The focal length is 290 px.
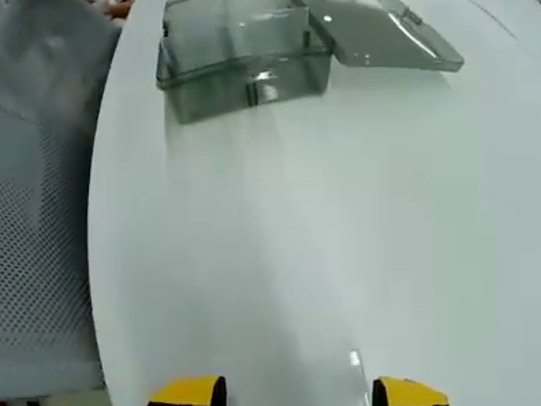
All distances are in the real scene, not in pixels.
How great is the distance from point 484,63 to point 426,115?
15.3cm

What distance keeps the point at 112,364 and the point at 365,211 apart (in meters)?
0.174

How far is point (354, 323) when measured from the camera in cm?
13.2

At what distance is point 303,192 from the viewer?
167mm

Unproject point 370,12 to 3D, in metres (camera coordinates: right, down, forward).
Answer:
(0.088, -0.188, 0.223)

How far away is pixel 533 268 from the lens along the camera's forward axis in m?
0.131

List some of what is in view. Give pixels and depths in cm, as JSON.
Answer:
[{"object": "box", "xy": [245, 45], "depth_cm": 23.8}]

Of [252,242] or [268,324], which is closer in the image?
[268,324]

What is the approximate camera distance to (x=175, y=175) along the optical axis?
0.181 meters

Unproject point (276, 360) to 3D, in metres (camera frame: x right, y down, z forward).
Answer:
(0.002, 0.077, 0.127)

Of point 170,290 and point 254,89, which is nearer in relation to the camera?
point 170,290

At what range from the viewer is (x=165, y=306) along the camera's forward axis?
0.473ft

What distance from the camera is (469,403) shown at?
102 mm

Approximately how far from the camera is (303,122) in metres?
0.192

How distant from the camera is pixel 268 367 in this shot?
4.96 inches

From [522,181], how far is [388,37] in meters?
0.158

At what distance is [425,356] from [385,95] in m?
0.185
